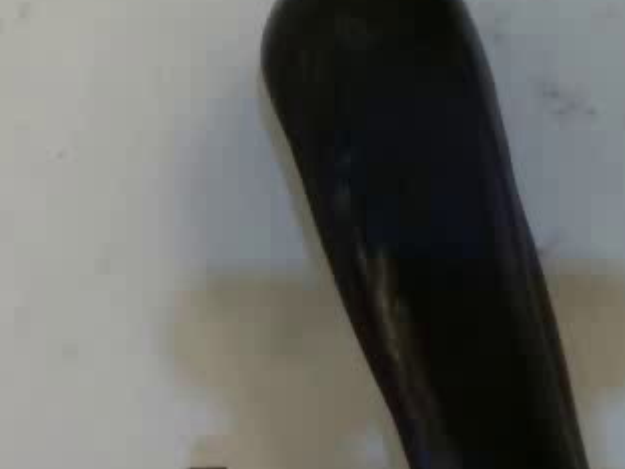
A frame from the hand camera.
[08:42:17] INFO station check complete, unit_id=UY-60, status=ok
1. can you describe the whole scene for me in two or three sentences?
a dark, glossy, elongated object with a rounded end lies on a pale, slightly smudged surface, running from the top of the view down toward the lower right. soft shadows and a brownish tint show on the surface around it. the picture is a bit blurry and there's not much else in view.
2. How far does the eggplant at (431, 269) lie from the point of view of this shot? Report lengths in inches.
around 8.4 inches
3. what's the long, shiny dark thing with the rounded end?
looks like an eggplant, maybe a toy one
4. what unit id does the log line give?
UY-60
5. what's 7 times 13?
91
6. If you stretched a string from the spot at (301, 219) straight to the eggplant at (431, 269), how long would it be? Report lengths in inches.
around 2.1 inches
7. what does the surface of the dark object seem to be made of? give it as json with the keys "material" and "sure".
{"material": "smooth and glossy, either eggplant skin or plastic", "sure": false}
